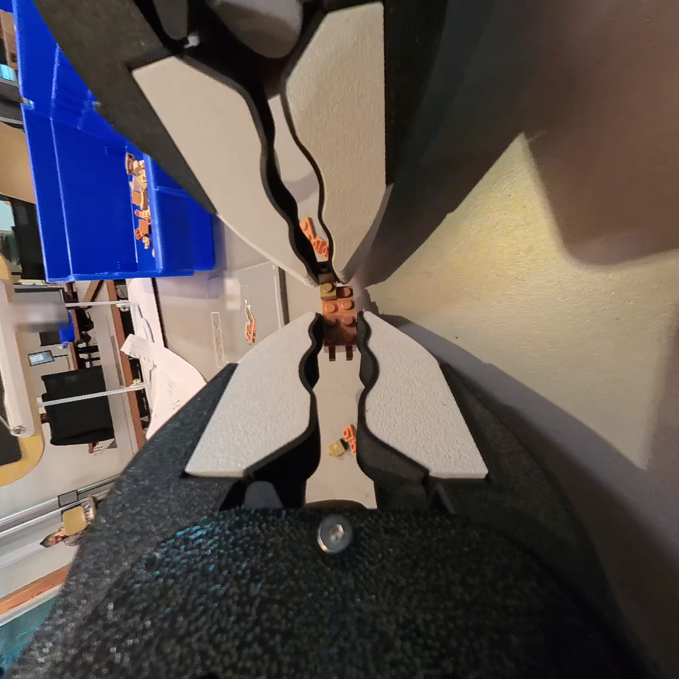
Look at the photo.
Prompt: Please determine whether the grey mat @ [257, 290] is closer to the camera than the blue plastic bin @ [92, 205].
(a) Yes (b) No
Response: (a)

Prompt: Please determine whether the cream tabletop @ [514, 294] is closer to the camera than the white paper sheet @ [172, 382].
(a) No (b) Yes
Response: (b)

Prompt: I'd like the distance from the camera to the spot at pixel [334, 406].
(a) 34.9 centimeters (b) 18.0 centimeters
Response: (b)

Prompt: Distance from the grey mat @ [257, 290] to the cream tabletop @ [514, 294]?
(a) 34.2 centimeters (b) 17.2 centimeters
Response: (b)

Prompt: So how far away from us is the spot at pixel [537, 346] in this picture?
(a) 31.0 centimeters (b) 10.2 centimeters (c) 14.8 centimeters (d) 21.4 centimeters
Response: (b)

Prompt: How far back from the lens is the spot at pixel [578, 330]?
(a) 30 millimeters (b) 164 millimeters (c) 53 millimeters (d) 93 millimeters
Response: (d)

